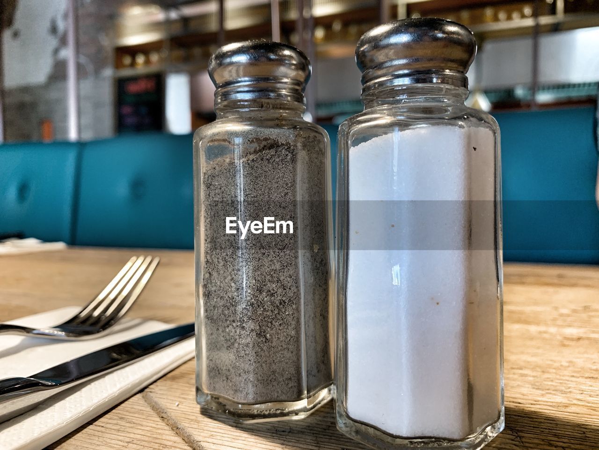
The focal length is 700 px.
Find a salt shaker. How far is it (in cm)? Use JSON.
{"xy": [262, 239], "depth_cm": 19.5}
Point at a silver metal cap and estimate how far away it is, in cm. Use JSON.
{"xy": [415, 53], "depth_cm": 17.6}
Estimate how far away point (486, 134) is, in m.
0.18
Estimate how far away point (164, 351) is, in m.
0.24
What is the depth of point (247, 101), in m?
0.20
